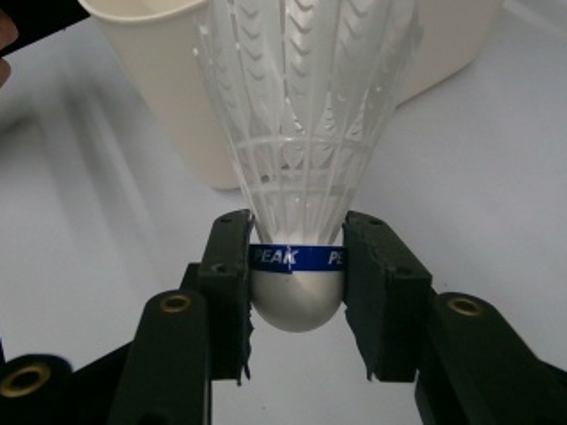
measured depth of the white shuttlecock near (300, 177):
3 inches
the point at (426, 192) depth estimate:
10 inches
the point at (493, 48) depth:
12 inches
camera depth of the point at (566, 406):
2 inches
depth of the point at (429, 85):
11 inches
